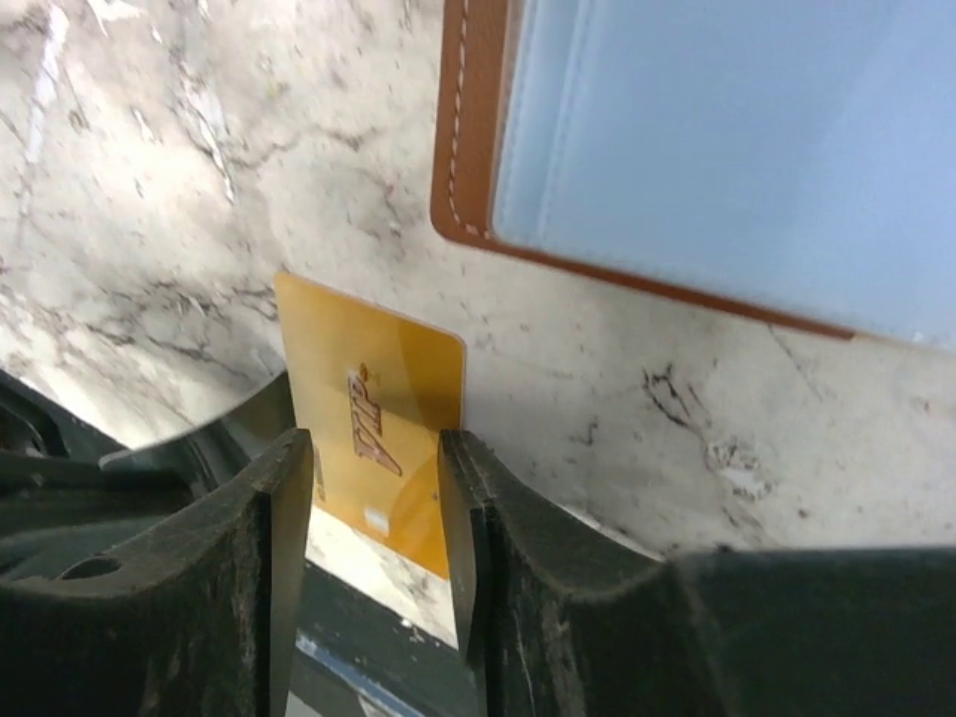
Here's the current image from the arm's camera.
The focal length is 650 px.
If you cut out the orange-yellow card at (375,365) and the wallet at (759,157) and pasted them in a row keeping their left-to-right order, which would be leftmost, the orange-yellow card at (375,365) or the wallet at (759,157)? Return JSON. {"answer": "the orange-yellow card"}
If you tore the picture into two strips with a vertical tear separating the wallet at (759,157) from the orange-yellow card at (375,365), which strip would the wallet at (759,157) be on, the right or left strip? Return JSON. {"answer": "right"}
